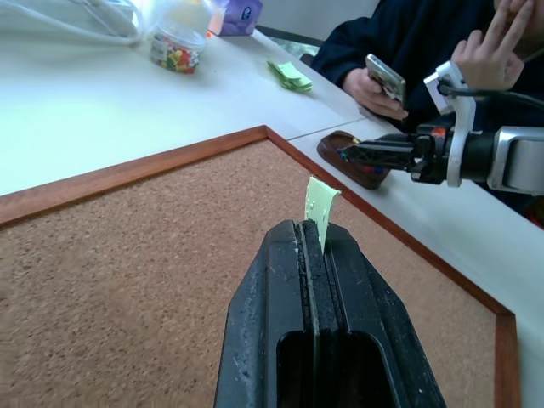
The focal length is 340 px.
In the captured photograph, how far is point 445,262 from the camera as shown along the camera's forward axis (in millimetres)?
315

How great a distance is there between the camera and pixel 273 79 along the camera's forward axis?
537 mm

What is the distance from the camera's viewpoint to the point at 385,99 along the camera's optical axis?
0.550 meters

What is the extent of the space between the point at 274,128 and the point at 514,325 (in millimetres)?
304

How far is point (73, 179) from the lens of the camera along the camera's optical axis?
20.4 cm

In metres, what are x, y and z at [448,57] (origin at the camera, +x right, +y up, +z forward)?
(0.352, 0.303, 0.659)

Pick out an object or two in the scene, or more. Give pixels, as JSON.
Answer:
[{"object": "green note", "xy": [322, 206]}]

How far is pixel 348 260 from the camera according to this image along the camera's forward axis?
72 mm

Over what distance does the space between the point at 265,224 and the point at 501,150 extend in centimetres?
21.1

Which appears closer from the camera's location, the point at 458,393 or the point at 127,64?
the point at 458,393

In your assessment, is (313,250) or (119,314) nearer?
(313,250)

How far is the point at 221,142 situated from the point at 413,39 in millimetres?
570

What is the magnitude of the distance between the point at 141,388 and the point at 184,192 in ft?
0.443

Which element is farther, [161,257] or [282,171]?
[282,171]

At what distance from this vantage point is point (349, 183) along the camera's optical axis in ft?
1.212

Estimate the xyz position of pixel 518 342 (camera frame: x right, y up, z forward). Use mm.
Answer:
(200, -110, 268)

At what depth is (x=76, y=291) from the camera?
15.7 cm

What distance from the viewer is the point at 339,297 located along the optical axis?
0.064 meters
